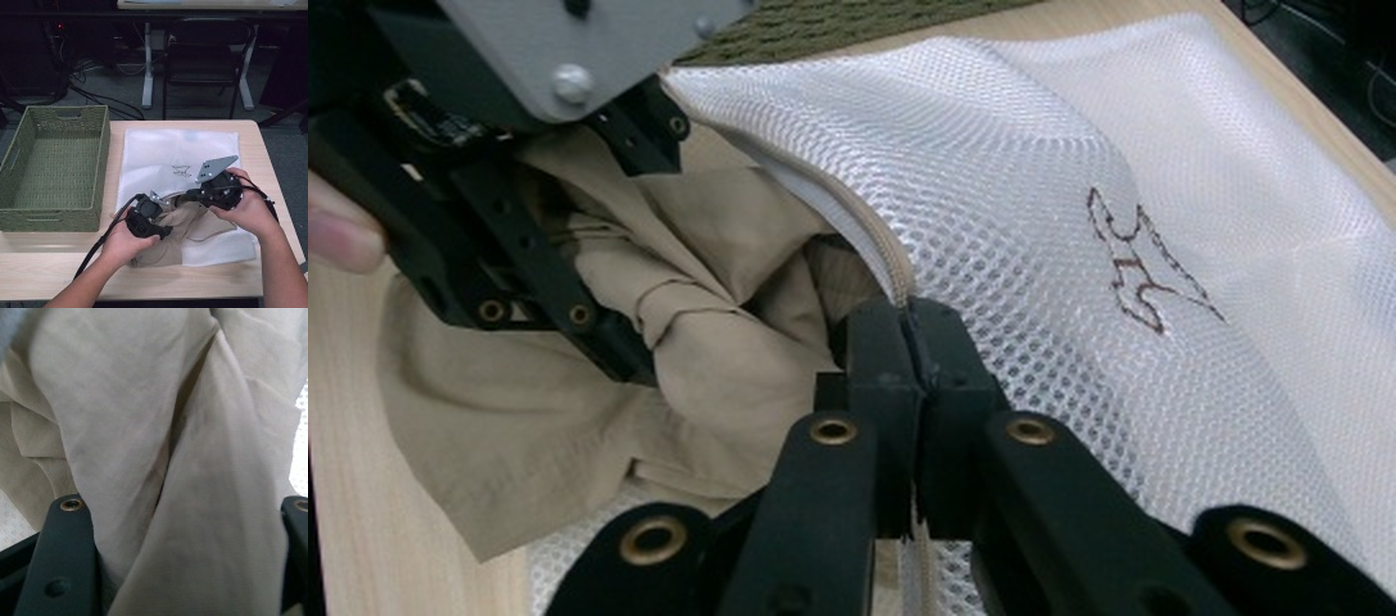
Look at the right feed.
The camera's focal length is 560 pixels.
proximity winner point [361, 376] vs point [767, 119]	Point [767, 119].
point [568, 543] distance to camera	20.3 cm.
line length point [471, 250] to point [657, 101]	6.7 cm.
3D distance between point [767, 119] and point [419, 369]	13.1 cm.
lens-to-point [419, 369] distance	17.0 cm.
